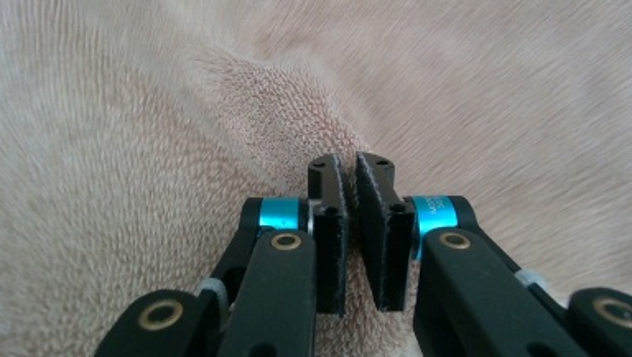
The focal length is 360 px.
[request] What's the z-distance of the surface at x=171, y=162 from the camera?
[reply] 0.126 m
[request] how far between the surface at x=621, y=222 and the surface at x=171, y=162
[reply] 0.177 m
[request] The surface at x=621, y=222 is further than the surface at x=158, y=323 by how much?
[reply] 0.091 m
